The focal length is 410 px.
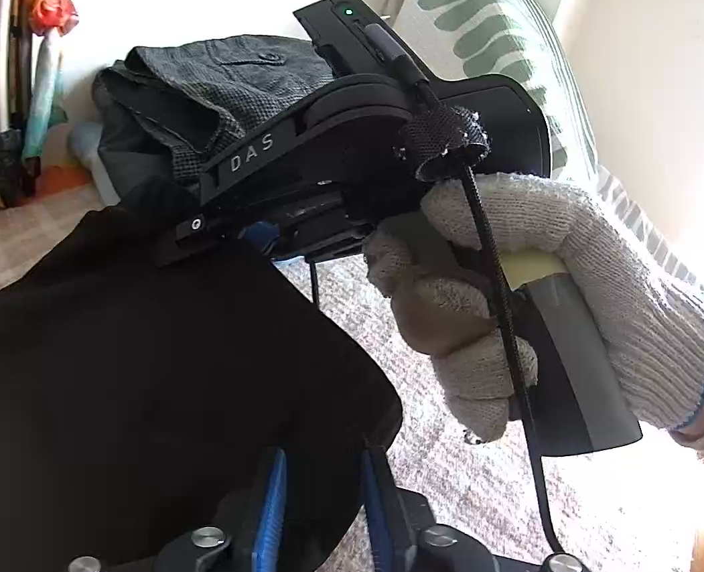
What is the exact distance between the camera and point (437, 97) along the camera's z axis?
0.123 metres

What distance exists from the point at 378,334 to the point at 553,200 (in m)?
0.151

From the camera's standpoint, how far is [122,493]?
11.3 cm

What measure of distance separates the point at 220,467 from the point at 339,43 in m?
0.169

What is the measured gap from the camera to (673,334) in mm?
103

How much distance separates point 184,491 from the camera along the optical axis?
12.0 centimetres

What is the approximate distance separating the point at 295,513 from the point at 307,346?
74 millimetres

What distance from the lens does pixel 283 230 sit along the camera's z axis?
0.206 metres

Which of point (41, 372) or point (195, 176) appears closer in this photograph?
point (41, 372)

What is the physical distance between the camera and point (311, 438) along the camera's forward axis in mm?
151

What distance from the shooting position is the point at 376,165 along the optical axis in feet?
0.463

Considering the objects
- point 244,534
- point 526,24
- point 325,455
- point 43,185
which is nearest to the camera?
point 244,534

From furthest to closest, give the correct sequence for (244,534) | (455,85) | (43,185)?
(43,185) → (455,85) → (244,534)

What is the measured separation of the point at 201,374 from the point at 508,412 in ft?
0.398

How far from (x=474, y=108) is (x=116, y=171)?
0.235 m

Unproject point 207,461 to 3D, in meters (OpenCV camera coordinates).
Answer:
(-0.052, 0.062, 0.132)

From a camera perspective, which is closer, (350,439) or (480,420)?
(480,420)

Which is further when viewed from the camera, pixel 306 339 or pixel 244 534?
pixel 306 339

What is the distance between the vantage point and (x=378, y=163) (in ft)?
0.460

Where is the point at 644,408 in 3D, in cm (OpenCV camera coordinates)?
(10.0, 3.6, 10.9)

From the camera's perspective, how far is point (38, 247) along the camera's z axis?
225 millimetres

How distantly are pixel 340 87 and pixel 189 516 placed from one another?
0.149 metres

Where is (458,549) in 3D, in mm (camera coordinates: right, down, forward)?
(21, 49, 64)
